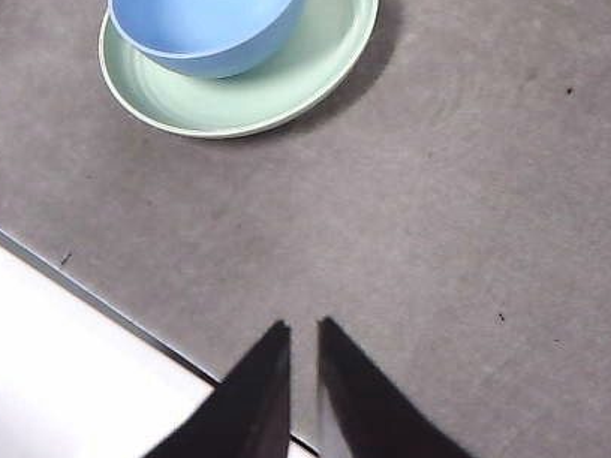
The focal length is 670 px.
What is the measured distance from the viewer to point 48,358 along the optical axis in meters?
0.41

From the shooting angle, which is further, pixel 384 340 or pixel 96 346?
pixel 96 346

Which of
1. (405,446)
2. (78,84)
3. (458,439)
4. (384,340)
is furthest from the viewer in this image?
(78,84)

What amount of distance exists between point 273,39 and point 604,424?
0.28 meters

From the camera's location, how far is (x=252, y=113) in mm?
445

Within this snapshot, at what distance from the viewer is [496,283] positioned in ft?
1.22

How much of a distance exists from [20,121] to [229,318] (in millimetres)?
231

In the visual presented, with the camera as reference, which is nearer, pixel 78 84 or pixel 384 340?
pixel 384 340

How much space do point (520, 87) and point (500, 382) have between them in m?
0.18

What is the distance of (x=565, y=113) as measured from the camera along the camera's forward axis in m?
0.40

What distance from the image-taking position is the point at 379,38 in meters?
0.45

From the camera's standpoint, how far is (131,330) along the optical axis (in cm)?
40.9

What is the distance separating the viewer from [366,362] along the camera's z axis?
10.5cm

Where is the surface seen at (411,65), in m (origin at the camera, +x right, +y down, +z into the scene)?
(0.069, -0.108, 0.438)

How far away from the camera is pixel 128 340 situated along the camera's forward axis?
0.41 m

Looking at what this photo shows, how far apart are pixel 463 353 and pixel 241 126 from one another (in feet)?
0.66

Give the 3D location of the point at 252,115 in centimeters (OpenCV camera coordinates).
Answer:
(-3.5, -7.5, 44.4)

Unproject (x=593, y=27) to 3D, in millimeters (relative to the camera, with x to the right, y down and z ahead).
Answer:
(182, -127, 422)

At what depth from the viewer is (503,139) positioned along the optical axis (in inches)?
15.87

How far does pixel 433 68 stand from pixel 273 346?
356 millimetres

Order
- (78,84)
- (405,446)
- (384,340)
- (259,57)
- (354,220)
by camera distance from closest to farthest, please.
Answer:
(405,446) → (384,340) → (354,220) → (259,57) → (78,84)

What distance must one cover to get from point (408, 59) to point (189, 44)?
0.515 feet

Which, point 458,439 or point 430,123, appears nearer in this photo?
point 458,439
